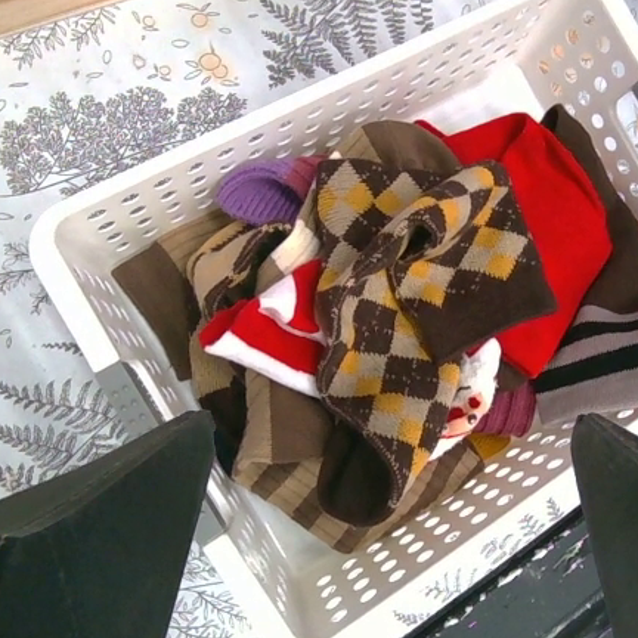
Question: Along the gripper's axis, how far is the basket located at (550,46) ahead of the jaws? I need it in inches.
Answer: The basket located at (550,46) is 10.8 in ahead.

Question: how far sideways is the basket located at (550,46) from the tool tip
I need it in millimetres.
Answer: 84 mm right, roughly.

